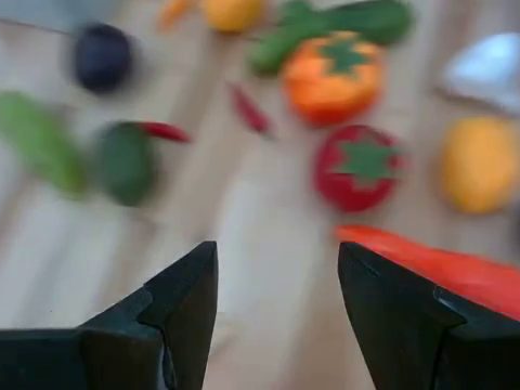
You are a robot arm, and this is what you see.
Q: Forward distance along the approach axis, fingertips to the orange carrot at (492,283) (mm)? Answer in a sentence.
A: Looking down the gripper's axis, the fingertips are behind the orange carrot at (492,283) by 106 mm.
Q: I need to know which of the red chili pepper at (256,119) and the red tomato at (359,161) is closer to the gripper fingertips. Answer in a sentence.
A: Among the red chili pepper at (256,119) and the red tomato at (359,161), the end effector's fingertips are closer to the red tomato.
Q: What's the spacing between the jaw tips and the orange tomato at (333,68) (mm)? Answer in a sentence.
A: Distance from the claw tips to the orange tomato at (333,68) is estimated at 211 mm.
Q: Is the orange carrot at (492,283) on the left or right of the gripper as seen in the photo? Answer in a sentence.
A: The lateral correction needed for the orange carrot at (492,283) is to the right.
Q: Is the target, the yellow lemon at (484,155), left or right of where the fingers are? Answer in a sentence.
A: Relative to the end effector, the yellow lemon at (484,155) falls on the right.
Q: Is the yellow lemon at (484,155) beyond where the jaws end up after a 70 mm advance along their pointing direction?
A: yes
